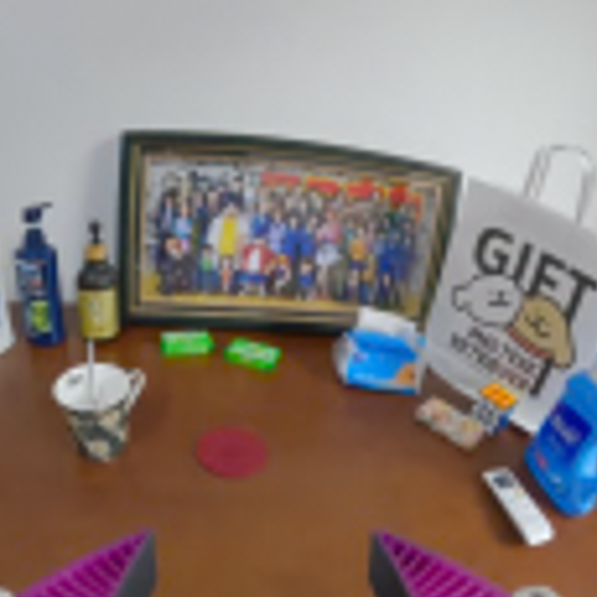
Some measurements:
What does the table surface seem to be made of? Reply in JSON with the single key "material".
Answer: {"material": "wood"}
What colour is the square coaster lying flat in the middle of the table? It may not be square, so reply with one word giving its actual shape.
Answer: Round
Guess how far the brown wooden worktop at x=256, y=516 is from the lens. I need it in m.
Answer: 0.466
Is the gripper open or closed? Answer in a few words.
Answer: It is open.
